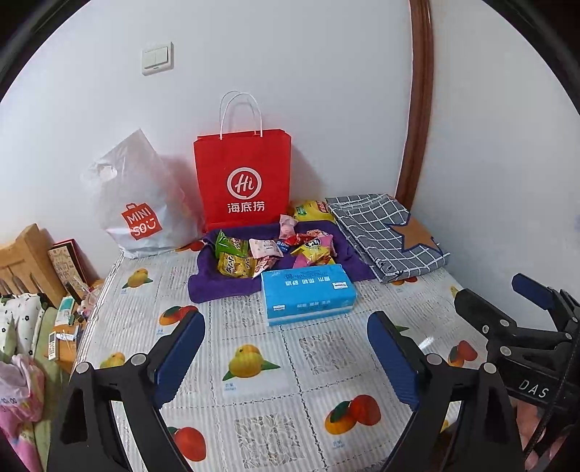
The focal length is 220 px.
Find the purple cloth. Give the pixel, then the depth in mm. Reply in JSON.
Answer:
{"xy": [203, 283], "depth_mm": 404}

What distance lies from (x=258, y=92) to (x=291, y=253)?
1.427 feet

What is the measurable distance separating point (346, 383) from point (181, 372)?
27.9 centimetres

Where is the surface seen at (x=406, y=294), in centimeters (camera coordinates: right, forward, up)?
(26.3, 43.0, -9.2)

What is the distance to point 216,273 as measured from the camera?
45.9 centimetres

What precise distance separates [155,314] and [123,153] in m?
0.34

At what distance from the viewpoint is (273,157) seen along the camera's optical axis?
1.610 ft

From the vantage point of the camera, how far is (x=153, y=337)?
1.077 feet

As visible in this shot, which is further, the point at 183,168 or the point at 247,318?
the point at 183,168

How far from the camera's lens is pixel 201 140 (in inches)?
17.47

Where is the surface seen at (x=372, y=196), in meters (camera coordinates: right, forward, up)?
(0.286, 0.685, 0.185)

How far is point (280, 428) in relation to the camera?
22.6 cm

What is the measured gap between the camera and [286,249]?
0.54 m

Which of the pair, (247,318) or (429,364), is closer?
(429,364)

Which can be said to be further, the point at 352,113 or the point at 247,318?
the point at 352,113

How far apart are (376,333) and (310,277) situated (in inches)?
11.29

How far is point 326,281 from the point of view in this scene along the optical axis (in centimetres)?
37.9

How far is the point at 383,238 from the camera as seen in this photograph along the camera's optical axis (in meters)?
0.57
